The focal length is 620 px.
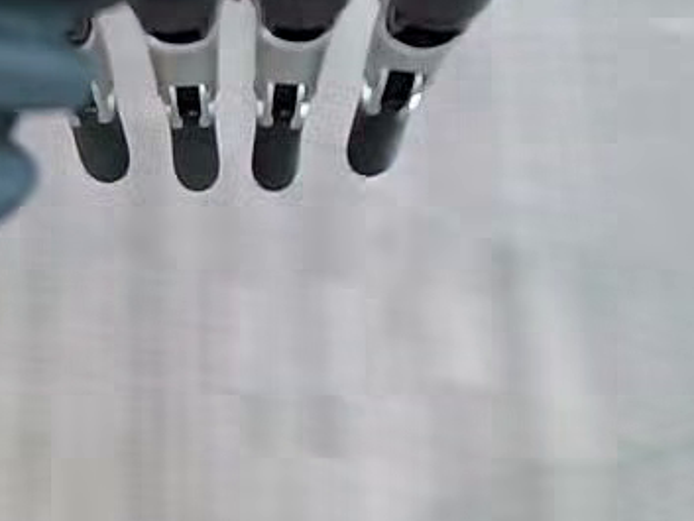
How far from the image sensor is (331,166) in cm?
53.6

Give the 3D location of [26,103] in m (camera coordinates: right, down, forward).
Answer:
(-0.032, -0.016, 0.057)

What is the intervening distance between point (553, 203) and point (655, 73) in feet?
0.44

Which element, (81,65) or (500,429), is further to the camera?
(500,429)

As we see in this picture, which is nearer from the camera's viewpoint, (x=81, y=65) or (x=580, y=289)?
(x=81, y=65)

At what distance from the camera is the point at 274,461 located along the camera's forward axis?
50.0 centimetres

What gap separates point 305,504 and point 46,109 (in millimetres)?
485

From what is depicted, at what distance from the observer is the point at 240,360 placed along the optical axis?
0.51 meters

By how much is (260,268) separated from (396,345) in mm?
126

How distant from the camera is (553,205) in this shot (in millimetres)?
545

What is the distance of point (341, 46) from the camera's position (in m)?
0.55

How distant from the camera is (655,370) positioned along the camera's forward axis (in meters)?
0.53

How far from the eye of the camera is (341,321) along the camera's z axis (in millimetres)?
519

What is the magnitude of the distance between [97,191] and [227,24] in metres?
0.19

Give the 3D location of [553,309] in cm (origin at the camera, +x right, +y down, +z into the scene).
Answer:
(15.6, 3.9, 53.3)

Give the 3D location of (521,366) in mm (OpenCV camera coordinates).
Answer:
(131, 83, 524)

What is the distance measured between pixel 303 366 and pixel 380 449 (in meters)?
0.09

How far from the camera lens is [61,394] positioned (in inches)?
19.48

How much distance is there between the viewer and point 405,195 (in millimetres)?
536

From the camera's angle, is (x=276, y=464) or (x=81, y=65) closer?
(x=81, y=65)

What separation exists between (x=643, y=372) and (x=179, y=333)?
1.182 feet
